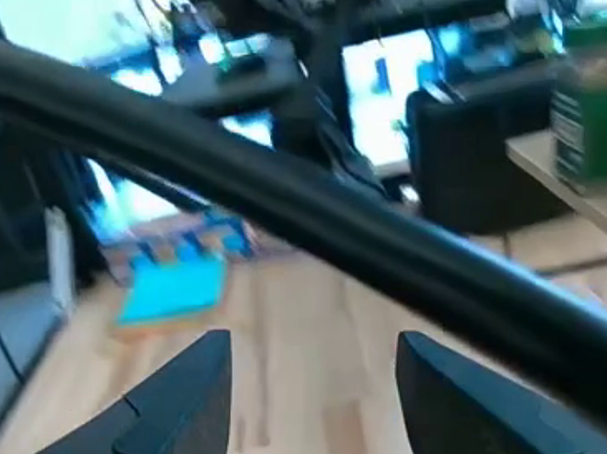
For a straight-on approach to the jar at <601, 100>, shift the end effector 189 millimeters right and 34 millimeters up.
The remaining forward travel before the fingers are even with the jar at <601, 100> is 236 millimeters.
